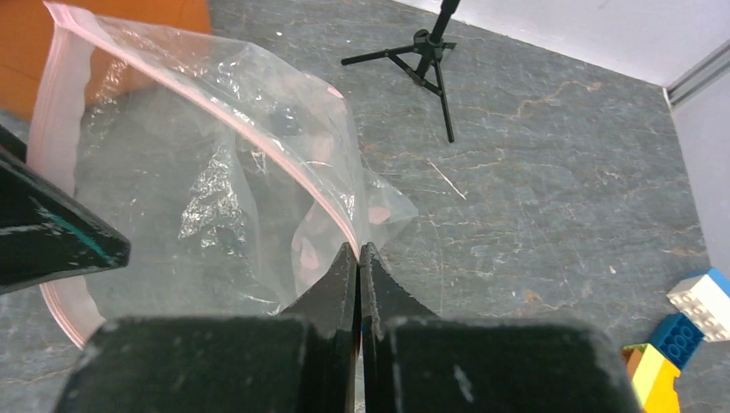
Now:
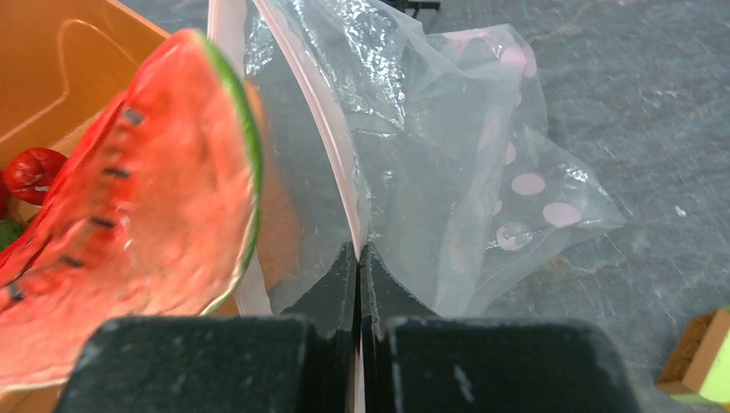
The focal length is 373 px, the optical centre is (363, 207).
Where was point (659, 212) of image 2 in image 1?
[600, 268]
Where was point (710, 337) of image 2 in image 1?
[628, 367]
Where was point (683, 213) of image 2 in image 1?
[614, 272]
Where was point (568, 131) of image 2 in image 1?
[546, 190]
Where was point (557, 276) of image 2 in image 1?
[532, 309]
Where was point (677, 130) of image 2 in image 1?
[615, 206]
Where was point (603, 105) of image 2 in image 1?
[571, 174]
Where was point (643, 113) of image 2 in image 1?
[596, 187]
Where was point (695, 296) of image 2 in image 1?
[615, 334]
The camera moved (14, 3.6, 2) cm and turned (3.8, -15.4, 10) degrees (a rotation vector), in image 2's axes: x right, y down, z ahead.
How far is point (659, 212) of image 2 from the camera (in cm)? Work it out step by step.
Same point in image 1: (600, 268)
Lens distortion: small
Corrected for the turn = (600, 268) rotated by (-3.8, 15.4, -10) degrees = (791, 249)
Shift in x = 791 - 659 = 132 px
Pixels from centre = 791 - 363 = 428 px
Depth = (focal length · move right - pixels from centre · move ahead) / shift = (373 · 14 - 428 · 2) / 132 = (5222 - 856) / 132 = 4366 / 132 = 33.1 cm
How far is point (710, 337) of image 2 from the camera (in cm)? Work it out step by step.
Same point in image 1: (628, 367)
Lens distortion: small
Corrected for the turn = (628, 367) rotated by (-3.8, 15.4, -10) degrees = (874, 376)
Shift in x = 874 - 710 = 164 px
Pixels from centre = 874 - 363 = 511 px
Depth = (focal length · move right - pixels from centre · move ahead) / shift = (373 · 14 - 511 · 2) / 164 = (5222 - 1022) / 164 = 4200 / 164 = 25.6 cm
